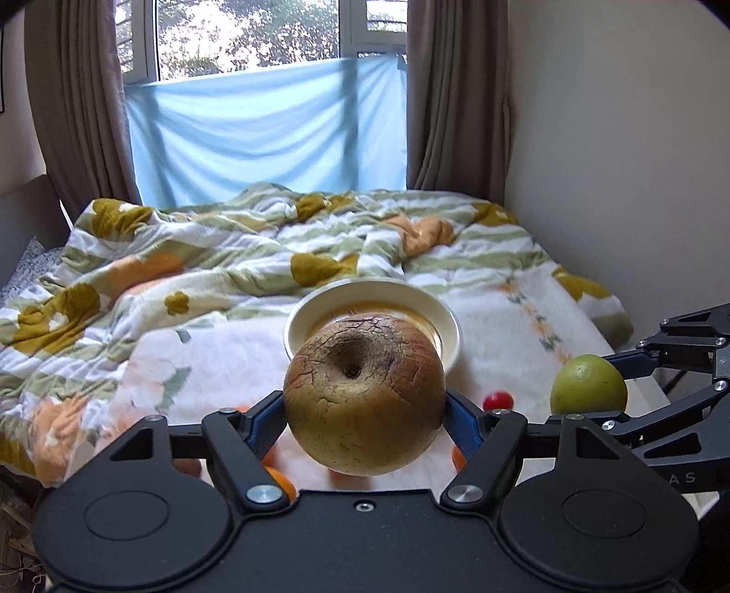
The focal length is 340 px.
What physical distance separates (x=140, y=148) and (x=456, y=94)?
4.624 ft

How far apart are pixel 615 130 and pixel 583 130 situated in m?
0.14

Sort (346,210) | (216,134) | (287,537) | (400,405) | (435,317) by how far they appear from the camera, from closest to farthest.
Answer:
(287,537)
(400,405)
(435,317)
(346,210)
(216,134)

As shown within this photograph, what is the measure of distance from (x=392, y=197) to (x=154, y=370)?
108.9cm

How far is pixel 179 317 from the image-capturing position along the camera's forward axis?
70.2 cm

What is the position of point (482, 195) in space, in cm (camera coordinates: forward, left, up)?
(144.5, -54.7, 57.2)

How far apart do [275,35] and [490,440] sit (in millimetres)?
1620

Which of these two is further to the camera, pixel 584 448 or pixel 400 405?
pixel 400 405

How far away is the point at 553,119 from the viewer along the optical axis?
2.963 ft

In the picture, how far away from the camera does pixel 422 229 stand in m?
0.98

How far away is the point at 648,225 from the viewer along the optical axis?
63.5 cm

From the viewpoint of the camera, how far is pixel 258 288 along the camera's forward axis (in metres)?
0.78

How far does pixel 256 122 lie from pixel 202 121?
9.85 inches

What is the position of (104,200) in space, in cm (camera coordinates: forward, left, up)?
(86.8, 90.3, 40.8)

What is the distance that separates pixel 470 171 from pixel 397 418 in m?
1.52

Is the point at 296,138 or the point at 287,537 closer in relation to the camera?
the point at 287,537

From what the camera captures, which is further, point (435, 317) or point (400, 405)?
point (435, 317)

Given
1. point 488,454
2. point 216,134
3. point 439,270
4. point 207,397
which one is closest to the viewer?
point 488,454

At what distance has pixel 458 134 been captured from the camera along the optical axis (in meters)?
1.27

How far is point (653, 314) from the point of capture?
2.166ft

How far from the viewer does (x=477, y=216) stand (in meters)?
1.10

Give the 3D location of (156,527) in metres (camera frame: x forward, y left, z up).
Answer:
(0.044, 0.038, -0.038)

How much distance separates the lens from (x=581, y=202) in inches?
34.99
